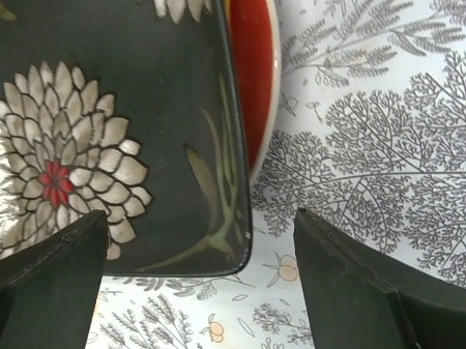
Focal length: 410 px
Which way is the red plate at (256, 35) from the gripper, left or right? right
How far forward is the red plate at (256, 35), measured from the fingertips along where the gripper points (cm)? 8.7
